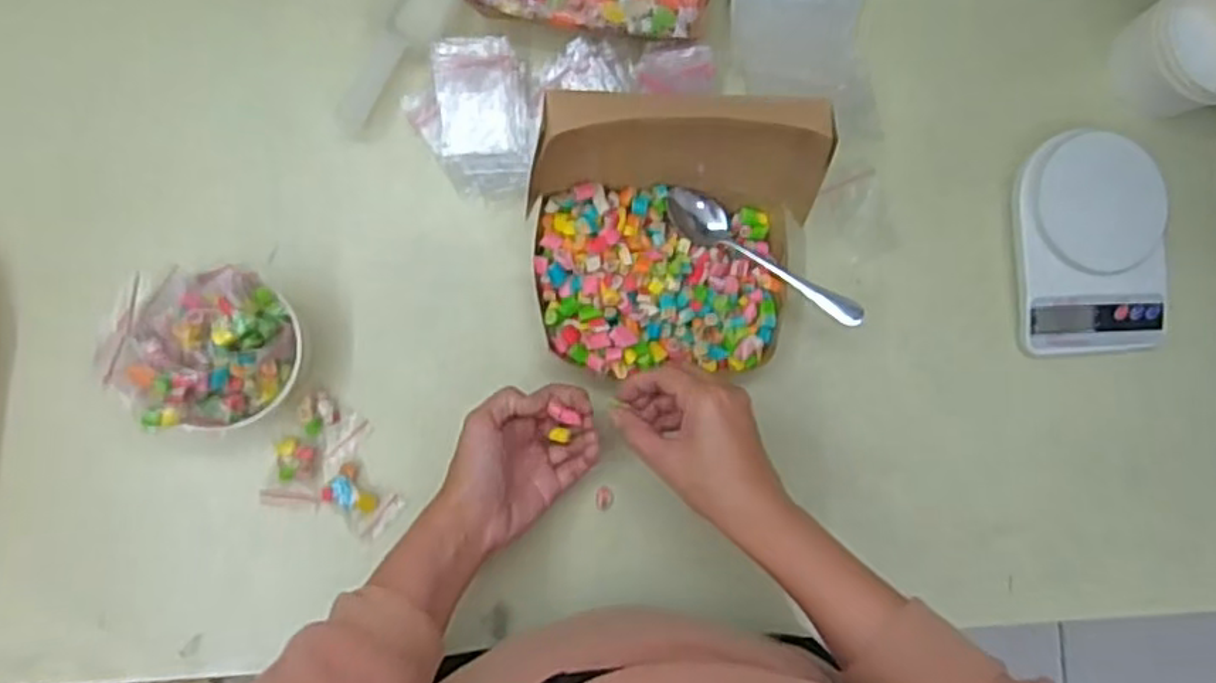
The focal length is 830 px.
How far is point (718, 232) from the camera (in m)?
0.599
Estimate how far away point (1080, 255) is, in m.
0.670
